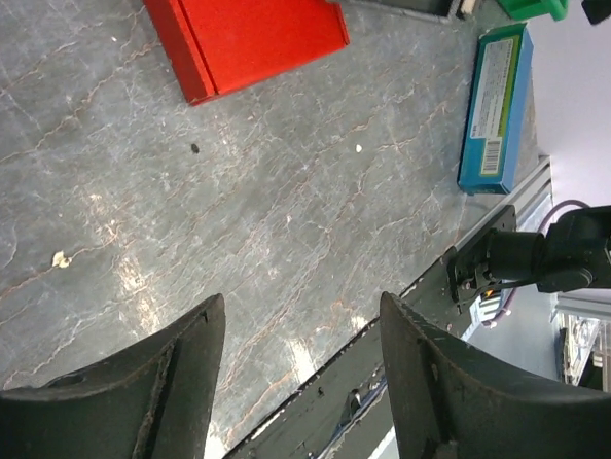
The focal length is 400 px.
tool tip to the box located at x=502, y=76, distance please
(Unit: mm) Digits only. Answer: 439
